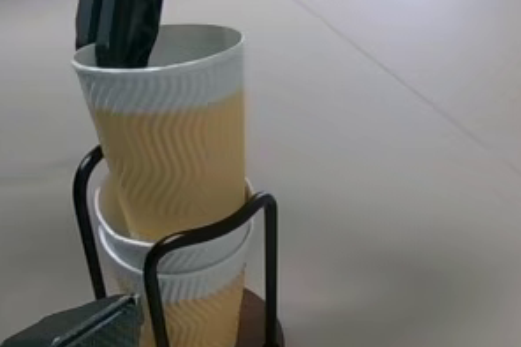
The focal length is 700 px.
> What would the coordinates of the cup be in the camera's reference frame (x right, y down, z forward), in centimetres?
[-5.3, -4.8, 26.0]
